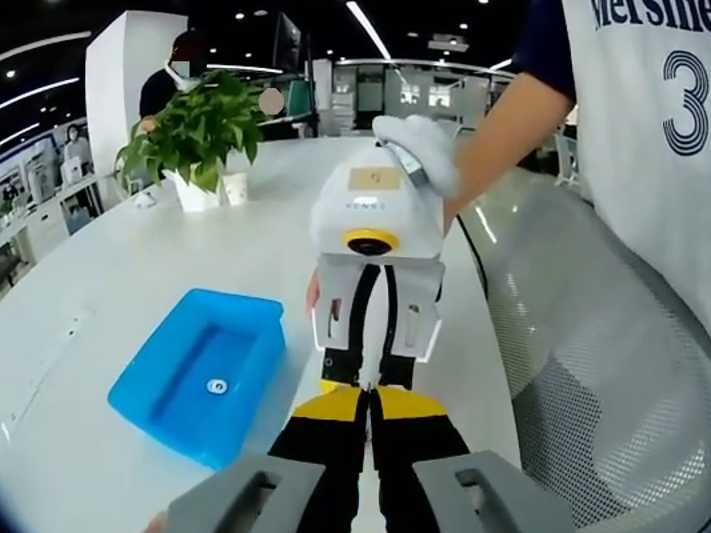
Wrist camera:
Between the point at [404, 359] and the point at [552, 405], the one that lies farther from the camera is the point at [552, 405].
The point at [464, 423] lies at roughly 20.1 cm from the camera.
The straight-line distance between the point at [464, 423] and the point at [535, 407] is 7.9 cm.
The camera is separated from the point at [291, 95] by 148.2 cm.
Checking the point at [190, 371] against the point at [535, 407], the farther from the camera turns out to be the point at [190, 371].
Looking through the camera, the point at [212, 125] is about 49.3 cm away.
Straight-line distance, the point at [190, 371] to the point at [291, 95]: 171.8 cm.
From the point at [404, 359] to the point at [212, 125] it is 59.0 cm.
